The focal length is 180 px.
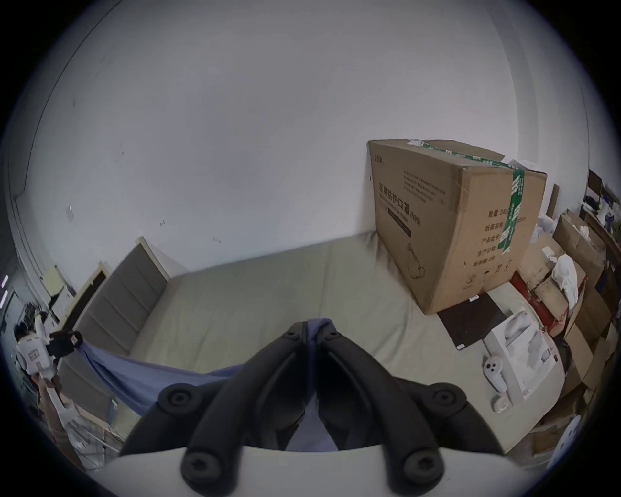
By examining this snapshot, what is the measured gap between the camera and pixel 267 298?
78.3cm

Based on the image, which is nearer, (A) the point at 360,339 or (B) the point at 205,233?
(A) the point at 360,339

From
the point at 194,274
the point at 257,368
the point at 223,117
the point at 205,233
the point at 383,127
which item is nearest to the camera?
the point at 257,368

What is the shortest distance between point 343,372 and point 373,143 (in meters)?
0.89

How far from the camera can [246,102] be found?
24.48 inches

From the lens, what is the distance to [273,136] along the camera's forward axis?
72.9 centimetres

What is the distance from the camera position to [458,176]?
28.9 cm

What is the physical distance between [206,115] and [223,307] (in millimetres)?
922

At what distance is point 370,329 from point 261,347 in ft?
1.27

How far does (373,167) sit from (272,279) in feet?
2.43

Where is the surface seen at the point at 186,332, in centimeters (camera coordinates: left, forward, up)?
(58.7, 68.6, -39.6)

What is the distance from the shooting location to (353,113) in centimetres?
68.0

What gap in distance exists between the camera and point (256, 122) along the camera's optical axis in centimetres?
68.3

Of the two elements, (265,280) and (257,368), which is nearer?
(257,368)

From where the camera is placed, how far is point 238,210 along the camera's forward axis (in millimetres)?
919

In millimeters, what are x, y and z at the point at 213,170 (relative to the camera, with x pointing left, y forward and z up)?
(486, 787, 392)

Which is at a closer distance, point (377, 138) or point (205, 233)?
point (377, 138)

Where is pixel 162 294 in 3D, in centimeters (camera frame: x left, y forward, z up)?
(101.3, 97.1, -31.6)

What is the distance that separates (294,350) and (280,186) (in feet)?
2.88

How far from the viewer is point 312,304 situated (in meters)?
0.71

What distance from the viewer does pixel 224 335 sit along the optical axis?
2.136 ft

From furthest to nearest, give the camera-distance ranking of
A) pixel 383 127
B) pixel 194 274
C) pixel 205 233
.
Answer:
1. pixel 194 274
2. pixel 205 233
3. pixel 383 127

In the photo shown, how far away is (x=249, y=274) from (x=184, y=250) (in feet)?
1.71
